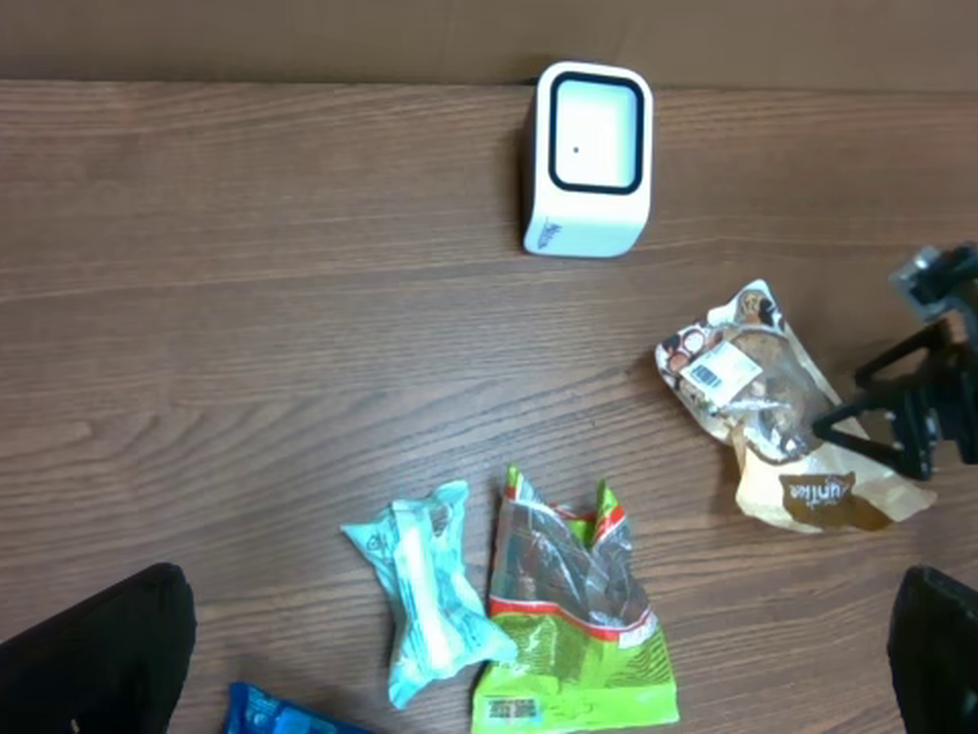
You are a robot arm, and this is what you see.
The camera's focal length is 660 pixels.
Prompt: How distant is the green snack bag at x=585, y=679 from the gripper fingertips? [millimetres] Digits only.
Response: 375

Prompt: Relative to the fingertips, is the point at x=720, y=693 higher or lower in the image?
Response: lower

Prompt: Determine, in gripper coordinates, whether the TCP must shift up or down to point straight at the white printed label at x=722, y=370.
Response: down

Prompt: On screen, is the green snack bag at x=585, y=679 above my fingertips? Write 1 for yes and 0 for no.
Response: 0

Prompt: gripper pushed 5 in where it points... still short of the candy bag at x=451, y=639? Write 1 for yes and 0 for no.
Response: 1

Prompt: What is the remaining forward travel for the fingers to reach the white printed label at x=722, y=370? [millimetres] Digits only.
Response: 378

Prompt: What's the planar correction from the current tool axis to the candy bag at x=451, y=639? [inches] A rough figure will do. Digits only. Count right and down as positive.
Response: -2, 10

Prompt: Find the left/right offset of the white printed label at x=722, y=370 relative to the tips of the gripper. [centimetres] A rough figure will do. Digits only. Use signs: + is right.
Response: 14

